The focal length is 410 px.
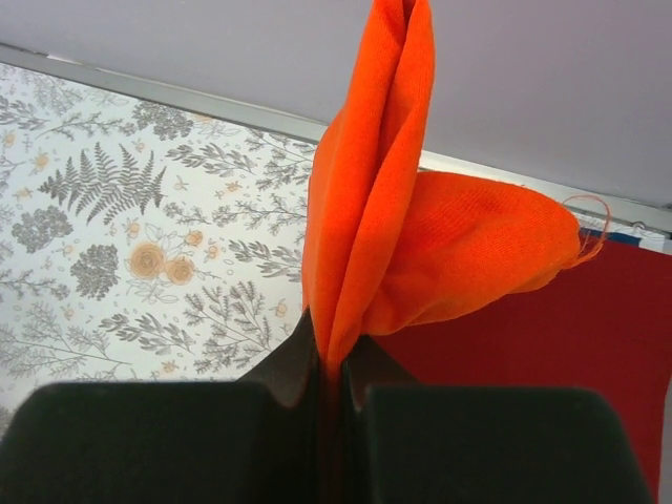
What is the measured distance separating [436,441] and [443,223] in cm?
9.9

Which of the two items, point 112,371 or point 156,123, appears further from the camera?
point 156,123

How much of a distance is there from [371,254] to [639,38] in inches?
10.12

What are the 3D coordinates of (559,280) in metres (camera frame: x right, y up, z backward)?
(0.183, -0.020, -0.336)

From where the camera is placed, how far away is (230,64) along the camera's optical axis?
0.407 m

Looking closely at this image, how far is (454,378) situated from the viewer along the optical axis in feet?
1.072

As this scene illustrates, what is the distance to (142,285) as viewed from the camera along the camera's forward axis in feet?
1.457

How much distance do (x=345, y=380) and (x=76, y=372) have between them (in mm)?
454

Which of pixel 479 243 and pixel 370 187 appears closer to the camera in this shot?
pixel 370 187

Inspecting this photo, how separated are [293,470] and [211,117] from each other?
19.21 inches

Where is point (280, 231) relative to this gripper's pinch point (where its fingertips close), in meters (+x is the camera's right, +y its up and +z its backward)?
(-0.058, 0.046, -0.292)

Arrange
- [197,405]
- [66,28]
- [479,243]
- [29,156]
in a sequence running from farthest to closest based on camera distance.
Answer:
[29,156]
[66,28]
[479,243]
[197,405]

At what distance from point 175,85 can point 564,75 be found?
1.370 ft

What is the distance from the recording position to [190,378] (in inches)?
16.44

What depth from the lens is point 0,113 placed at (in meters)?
0.511

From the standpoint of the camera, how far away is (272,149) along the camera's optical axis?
464 millimetres

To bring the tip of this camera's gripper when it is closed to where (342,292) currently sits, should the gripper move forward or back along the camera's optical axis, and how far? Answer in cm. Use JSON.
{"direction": "back", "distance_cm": 5.3}

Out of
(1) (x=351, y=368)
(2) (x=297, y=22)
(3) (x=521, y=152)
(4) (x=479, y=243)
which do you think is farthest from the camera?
(3) (x=521, y=152)

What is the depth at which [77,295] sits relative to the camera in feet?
1.472

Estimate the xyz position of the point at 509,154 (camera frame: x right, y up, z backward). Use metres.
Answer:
(0.174, 0.102, -0.412)

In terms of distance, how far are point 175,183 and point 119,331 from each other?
6.79 inches

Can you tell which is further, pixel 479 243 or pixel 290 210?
pixel 290 210

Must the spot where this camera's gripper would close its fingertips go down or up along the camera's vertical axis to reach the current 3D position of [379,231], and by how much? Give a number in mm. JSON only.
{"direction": "up", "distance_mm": 25}

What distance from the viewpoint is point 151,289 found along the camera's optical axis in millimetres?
442

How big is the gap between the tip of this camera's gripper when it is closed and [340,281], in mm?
53

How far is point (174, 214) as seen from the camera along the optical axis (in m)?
0.458

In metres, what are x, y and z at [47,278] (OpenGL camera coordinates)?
(-0.323, -0.025, -0.456)
